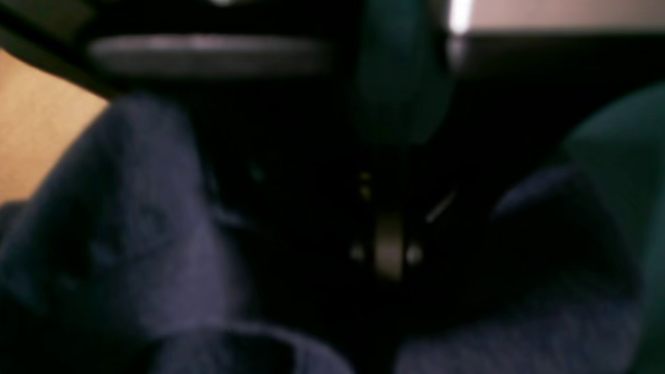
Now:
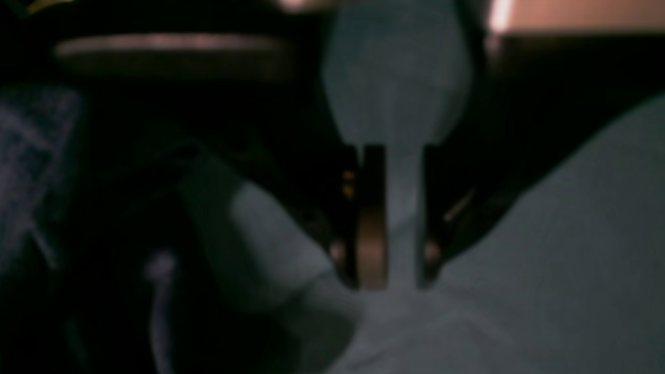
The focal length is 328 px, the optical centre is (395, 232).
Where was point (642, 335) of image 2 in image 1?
out of view
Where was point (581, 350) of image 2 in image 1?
out of view
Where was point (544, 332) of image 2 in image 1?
out of view
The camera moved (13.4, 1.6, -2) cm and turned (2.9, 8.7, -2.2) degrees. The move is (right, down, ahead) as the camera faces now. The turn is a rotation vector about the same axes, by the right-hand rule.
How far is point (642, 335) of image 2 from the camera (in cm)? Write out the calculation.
Same point in image 1: out of view, so can't triangulate
Estimated depth ~ 15.5 cm
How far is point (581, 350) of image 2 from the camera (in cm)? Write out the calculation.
Same point in image 1: out of view, so can't triangulate
Estimated depth ~ 15.2 cm
